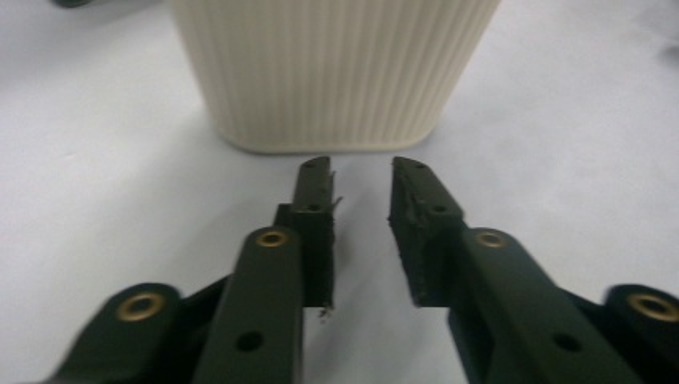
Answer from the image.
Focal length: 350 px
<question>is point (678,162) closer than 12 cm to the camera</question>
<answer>nope</answer>
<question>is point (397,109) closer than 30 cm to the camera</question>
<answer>yep</answer>
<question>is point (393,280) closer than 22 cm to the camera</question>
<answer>yep</answer>
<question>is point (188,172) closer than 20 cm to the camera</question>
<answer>yep</answer>
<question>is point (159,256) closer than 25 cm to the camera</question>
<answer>yep</answer>
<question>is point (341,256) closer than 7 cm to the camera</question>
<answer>nope</answer>
